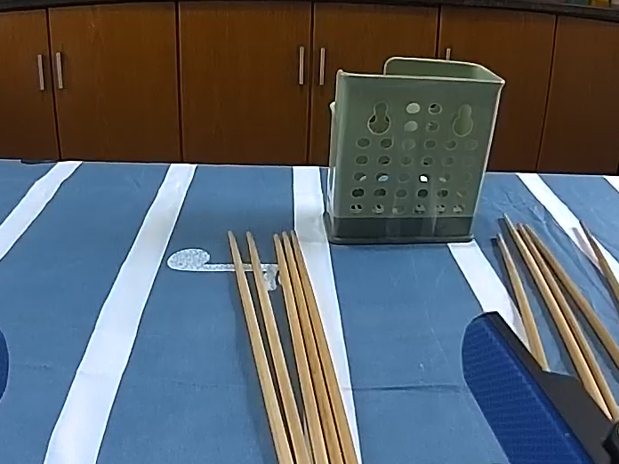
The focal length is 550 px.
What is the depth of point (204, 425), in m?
0.26
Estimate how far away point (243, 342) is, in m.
0.33
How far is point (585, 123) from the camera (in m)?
1.59
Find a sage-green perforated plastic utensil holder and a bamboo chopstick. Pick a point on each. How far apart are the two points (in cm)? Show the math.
Sage-green perforated plastic utensil holder: pixel (413, 130), depth ≈ 40.3 cm
Bamboo chopstick: pixel (239, 270), depth ≈ 39.8 cm
Gap in the image plane ≈ 16.8 cm
Depth gap = 40.3 - 39.8 = 0.5 cm
Distance = sqrt(gap in the image plane^2 + depth gap^2) = sqrt(16.8^2 + 0.5^2) = 16.8 cm
